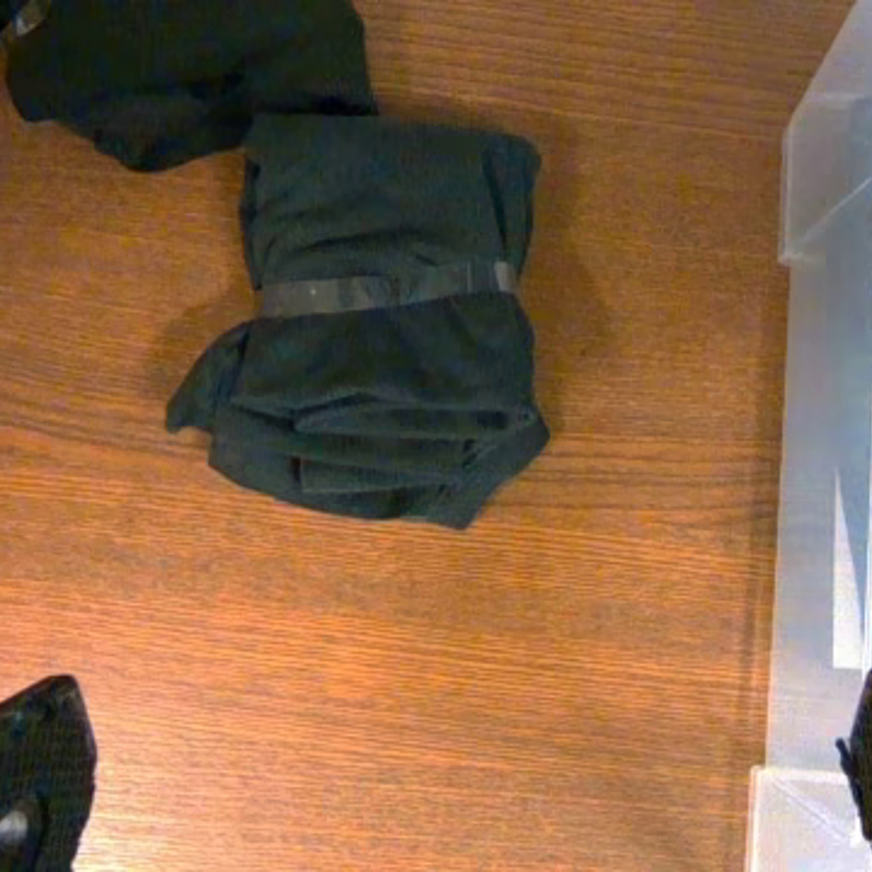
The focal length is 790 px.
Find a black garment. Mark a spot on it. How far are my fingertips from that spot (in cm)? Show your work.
Where the fingertips would meet: at (471, 716), depth ≈ 9.5 cm
Black garment: at (362, 403), depth ≈ 28.7 cm
Forward = object depth − fingertip depth = 28.7 − 9.5 = 19.2 cm
Right of the fingertips ≈ -4.2 cm
Down from the fingertips ≈ -4.7 cm
Straight-line distance = √(forward² + right² + down²) = √(19.2² + (-4.2)² + (-4.7)²) = 20.2 cm
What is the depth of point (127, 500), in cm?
32.2
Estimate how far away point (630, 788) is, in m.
0.310
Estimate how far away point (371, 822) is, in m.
0.308
